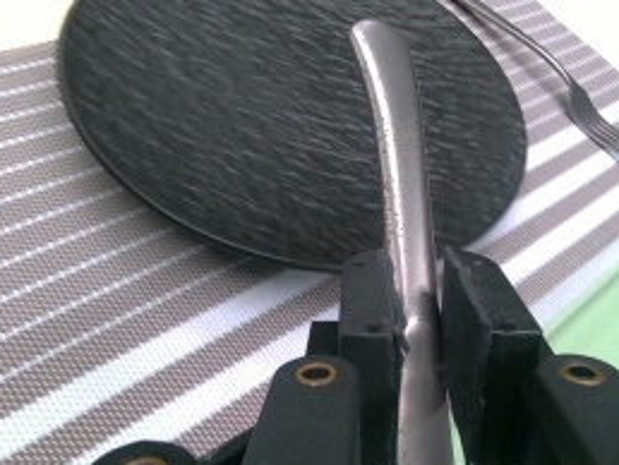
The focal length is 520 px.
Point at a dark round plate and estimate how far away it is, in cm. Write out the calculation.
Position in the image: (214, 99)
Endpoints: (82, 135), (524, 135)
Size in pixels = 524 - 82 = 442 px
Physical size ≈ 19.3 cm
Depth = focal length × physical size / size in pixels = 520 × 19.3 / 442 = 22.7 cm
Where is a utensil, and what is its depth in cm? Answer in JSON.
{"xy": [601, 130], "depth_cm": 31.5}
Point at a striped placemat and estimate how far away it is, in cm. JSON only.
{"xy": [70, 334], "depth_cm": 17.3}
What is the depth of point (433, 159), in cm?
24.6
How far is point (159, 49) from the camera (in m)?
0.229
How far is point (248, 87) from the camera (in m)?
0.239
